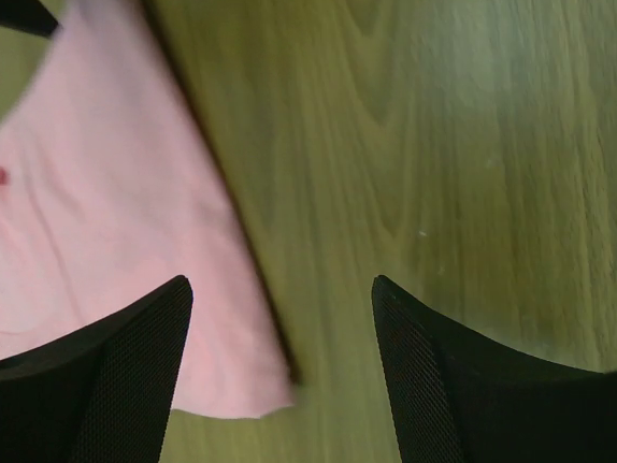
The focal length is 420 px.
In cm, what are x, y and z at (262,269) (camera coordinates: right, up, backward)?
(-2.4, -1.9, -21.7)

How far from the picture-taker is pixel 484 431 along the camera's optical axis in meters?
0.06

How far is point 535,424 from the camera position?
0.174 ft

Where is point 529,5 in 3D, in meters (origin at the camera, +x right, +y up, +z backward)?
(0.071, 0.073, -0.136)

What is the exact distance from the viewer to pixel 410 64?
0.16 meters

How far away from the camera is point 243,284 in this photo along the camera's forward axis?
216mm

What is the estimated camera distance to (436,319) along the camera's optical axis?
101mm

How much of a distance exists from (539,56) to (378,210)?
0.252 feet

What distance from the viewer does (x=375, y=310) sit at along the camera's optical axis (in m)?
0.14

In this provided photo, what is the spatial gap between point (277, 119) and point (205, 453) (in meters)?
0.22

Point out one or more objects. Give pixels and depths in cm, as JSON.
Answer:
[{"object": "t-shirt", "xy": [113, 216], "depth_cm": 27.8}]

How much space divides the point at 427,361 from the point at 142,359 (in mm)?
66

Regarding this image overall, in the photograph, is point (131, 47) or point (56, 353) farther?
point (131, 47)

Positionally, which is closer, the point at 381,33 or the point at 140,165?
the point at 381,33

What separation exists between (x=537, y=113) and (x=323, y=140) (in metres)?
0.08

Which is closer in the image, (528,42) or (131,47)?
(528,42)

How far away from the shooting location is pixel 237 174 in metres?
0.22

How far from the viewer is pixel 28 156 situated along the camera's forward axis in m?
0.33
